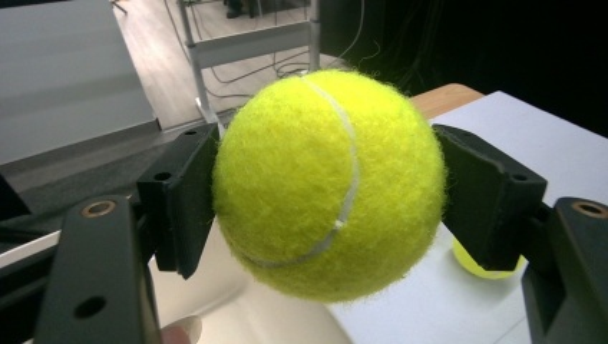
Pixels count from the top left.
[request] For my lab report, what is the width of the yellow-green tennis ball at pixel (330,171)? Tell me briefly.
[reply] Around 0.068 m across.
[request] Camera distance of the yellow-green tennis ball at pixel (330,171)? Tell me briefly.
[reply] Depth: 0.078 m.
